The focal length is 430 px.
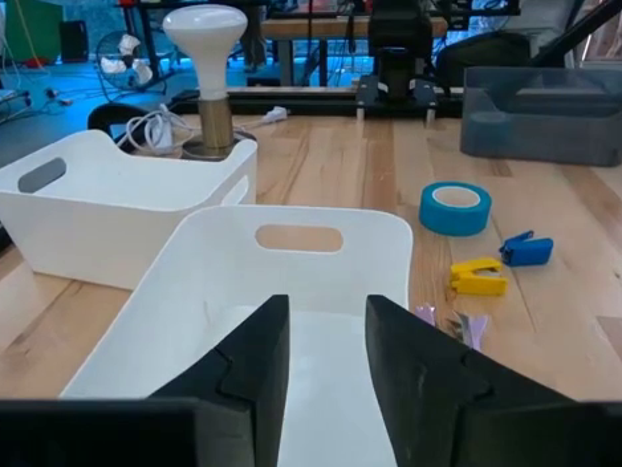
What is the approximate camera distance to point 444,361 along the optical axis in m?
0.07

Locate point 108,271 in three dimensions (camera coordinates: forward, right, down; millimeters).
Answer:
(319, -155, 29)

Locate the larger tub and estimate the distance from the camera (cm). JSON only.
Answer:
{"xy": [314, 254], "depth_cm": 28.2}

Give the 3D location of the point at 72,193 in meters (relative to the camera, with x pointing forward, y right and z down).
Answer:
(0.404, -0.231, -0.039)

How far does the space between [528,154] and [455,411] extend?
53.6cm

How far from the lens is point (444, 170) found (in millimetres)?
512

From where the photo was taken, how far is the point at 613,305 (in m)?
0.31

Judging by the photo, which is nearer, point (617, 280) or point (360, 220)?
point (360, 220)

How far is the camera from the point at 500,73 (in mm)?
565

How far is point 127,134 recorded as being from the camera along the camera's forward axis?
0.56 m

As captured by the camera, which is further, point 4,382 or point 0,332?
point 0,332

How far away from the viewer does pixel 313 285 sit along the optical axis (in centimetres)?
29.4

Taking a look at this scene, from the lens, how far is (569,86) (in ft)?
1.81

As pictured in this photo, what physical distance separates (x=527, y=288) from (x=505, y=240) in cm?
4.5

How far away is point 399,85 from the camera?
0.66 meters

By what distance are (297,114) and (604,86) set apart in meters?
0.41

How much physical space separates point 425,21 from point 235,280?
0.50 meters

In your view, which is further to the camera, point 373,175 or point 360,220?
point 373,175
